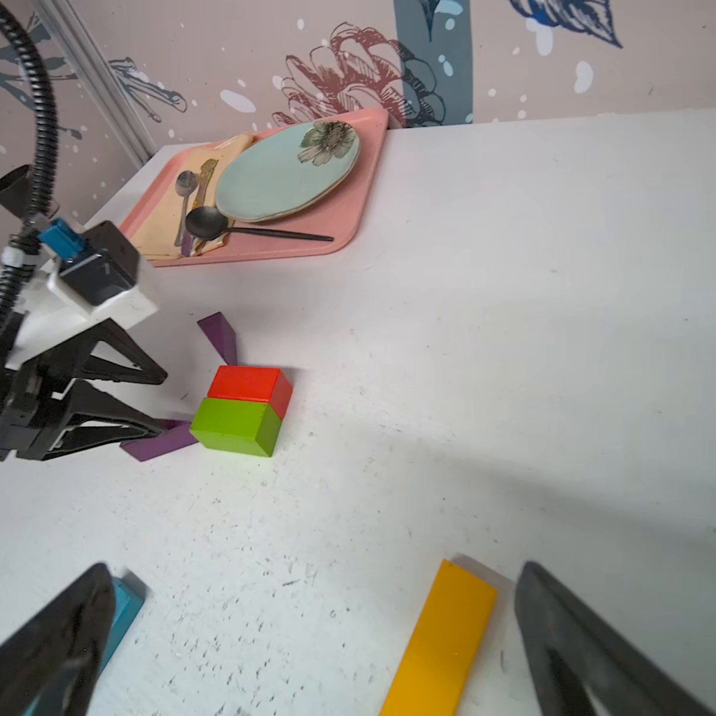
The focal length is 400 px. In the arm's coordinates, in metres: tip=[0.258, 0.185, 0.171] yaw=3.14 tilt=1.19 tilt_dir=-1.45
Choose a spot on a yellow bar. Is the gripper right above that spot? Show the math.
Yellow bar: pixel (439, 657)
Where the gripper would land: (400, 657)
Error right in the image: about 0.019 m
Error up in the image: about 0.000 m
Image right, in the arm's axes = (cos(yaw), sin(yaw)) = (cos(3.14), sin(3.14)) = (-1.000, 0.002)
Image up, in the arm's axes = (-sin(yaw), cos(yaw)) = (-0.002, -1.000)
Move = error right * image right + error up * image up = 0.019 * (-1.000, 0.002) + 0.000 * (-0.002, -1.000) = (-0.019, 0.000) m
New position = tip + move = (0.258, 0.185) + (-0.019, 0.000) = (0.239, 0.185) m
Length of the move = sqrt((-0.019)^2 + 0.000^2) = 0.019 m
Lined up (within 0.02 m)? 0.019 < 0.02, so yes
